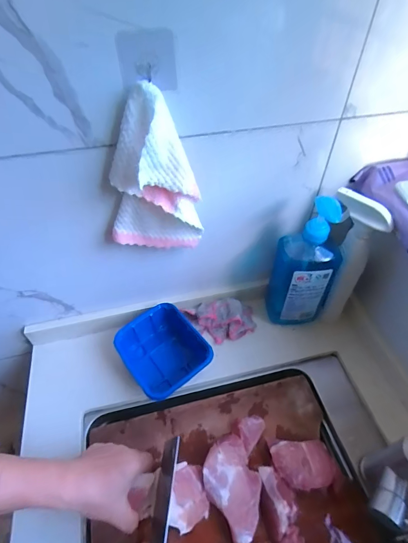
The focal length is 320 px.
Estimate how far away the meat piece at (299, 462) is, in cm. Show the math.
Opposite edges: (273, 465), (336, 465)
Physical span ≈ 9.2 cm
Span in the image = 336 − 273 = 63 px
Depth = focal length × physical span / span in the image = 320 × 9.2 / 63 = 46.7 cm
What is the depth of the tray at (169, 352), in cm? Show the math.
Opposite edges: (136, 317), (187, 382)
Physical span ≈ 14.4 cm
Span in the image = √((187 − 136)² + (382 − 317)²) = 83 px
Depth = focal length × physical span / span in the image = 320 × 14.4 / 83 = 55.5 cm
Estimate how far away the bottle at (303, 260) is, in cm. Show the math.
Opposite edges: (323, 195), (292, 325)
Physical span ≈ 22.3 cm
Span in the image = √((323 − 292)² + (325 − 195)²) = 134 px
Depth = focal length × physical span / span in the image = 320 × 22.3 / 134 = 53.3 cm
